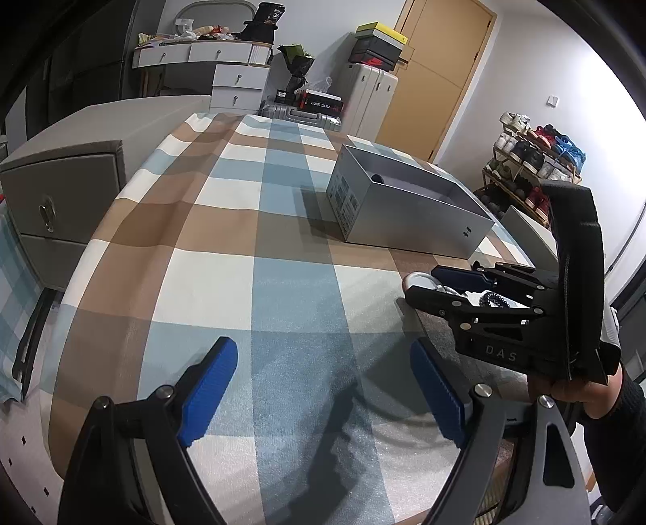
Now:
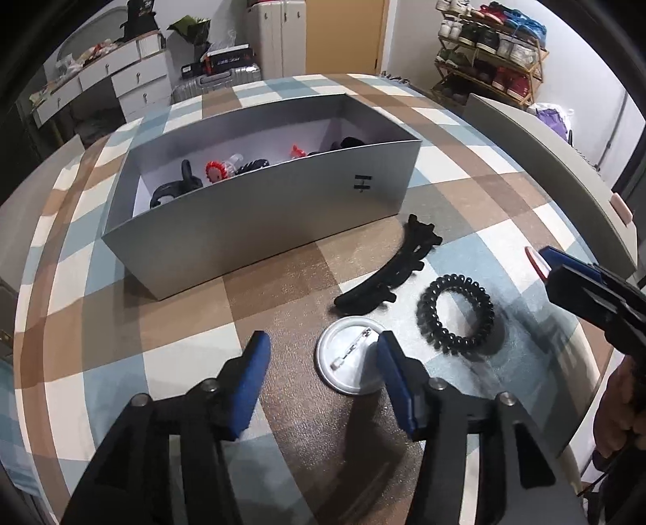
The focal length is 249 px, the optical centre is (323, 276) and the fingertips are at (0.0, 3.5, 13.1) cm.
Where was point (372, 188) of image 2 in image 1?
[467, 238]
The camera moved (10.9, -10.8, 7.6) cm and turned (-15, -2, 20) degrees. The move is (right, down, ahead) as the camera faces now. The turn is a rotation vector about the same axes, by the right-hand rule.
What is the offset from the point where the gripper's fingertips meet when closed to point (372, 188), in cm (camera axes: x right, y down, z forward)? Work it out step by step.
In image 1: (467, 238)
Lens distortion: too large to triangulate
Depth ≈ 14.1 cm
Right of the camera ≈ 2.9 cm
Down from the camera ≈ -5.2 cm
Offset = (right, down, depth) - fingertips = (2.9, -5.2, 14.1) - (0.0, 3.5, 13.1) = (2.9, -8.7, 1.0) cm
Between the fingers? no
